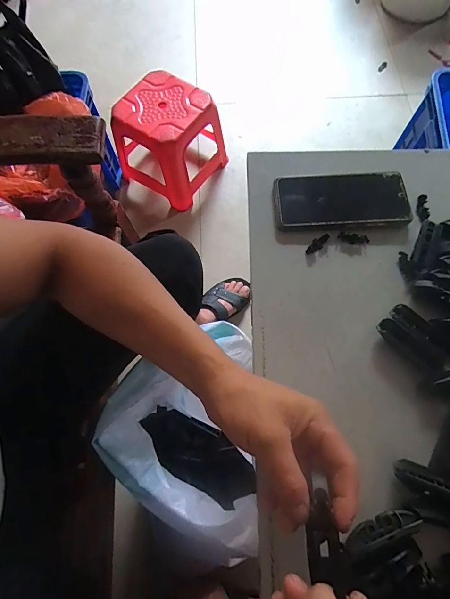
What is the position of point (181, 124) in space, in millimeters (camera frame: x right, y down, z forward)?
(-117, -470, 857)

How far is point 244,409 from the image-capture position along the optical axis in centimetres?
26.1

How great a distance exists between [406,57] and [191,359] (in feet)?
5.143

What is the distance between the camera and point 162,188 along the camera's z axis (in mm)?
1004

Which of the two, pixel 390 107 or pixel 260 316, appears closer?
pixel 260 316

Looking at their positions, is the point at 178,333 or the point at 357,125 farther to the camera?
the point at 357,125

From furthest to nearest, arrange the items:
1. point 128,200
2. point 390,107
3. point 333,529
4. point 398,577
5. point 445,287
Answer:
point 390,107 → point 128,200 → point 445,287 → point 398,577 → point 333,529

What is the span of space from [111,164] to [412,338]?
0.974 meters

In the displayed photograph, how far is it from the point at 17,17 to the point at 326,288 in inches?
36.69

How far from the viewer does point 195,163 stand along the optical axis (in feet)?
3.693

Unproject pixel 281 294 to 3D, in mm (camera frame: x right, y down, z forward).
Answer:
(66, -6, 383)

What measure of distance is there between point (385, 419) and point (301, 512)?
14.2 centimetres

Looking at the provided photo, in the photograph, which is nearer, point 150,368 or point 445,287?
point 445,287

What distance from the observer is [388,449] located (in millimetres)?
320

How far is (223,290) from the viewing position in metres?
0.906

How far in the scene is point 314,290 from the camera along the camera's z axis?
385 millimetres

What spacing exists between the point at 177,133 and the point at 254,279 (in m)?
0.621

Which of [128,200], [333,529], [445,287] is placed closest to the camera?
[333,529]

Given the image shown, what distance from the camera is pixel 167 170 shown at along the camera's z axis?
3.085 ft

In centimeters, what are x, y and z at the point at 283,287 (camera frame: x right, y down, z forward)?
(6.9, -1.5, 38.5)

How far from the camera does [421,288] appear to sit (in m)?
0.365

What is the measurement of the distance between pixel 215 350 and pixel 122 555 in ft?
1.925

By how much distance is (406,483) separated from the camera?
12.00 inches
